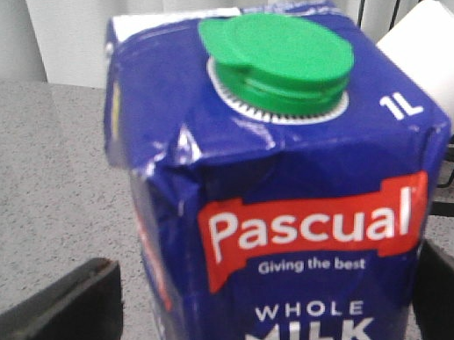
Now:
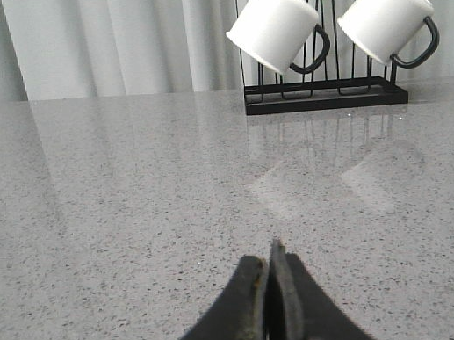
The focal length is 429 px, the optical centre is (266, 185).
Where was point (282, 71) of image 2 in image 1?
hidden
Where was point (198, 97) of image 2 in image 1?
hidden
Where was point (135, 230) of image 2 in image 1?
out of view
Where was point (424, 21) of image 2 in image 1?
out of view
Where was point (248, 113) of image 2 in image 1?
hidden
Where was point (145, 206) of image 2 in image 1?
out of view
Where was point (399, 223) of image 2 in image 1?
out of view
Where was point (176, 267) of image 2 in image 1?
out of view
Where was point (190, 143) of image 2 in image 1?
hidden
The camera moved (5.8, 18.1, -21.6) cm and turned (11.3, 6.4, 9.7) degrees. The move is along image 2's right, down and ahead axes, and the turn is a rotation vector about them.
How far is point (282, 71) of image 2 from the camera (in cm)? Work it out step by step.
In image 1: hidden, so can't triangulate
Estimated depth ≈ 55.4 cm
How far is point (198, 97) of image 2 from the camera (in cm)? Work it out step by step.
In image 1: hidden, so can't triangulate
Estimated depth ≈ 71.3 cm
